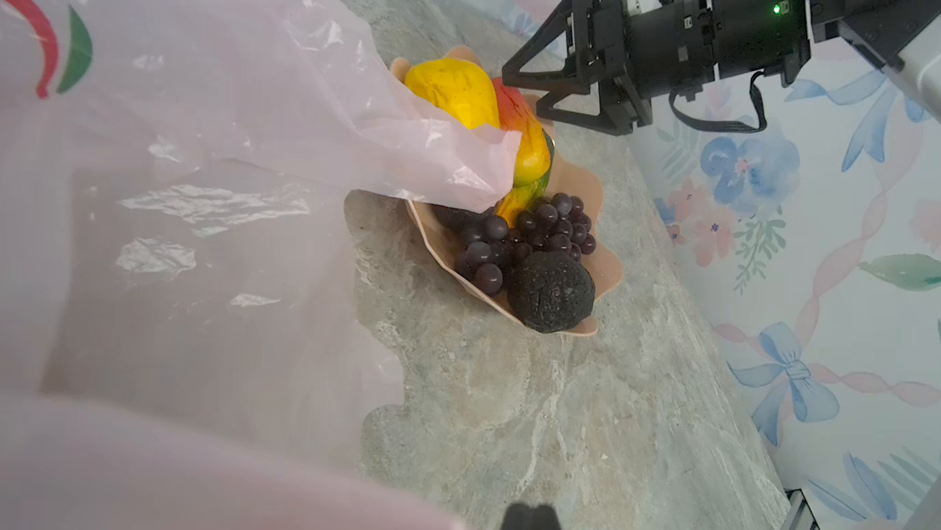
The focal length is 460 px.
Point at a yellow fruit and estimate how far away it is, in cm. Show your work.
Position in the image: (448, 81)
Edge pixels: (421, 63), (497, 112)
Span in pixels = √((497 - 421)² + (112 - 63)²) = 90 px
Real span ≈ 6.3 cm
Depth = focal length · real span / span in pixels = 460 · 6.3 / 90 = 32.2 cm
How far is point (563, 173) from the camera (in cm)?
48.0
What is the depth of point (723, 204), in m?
0.772
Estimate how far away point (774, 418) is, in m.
0.724
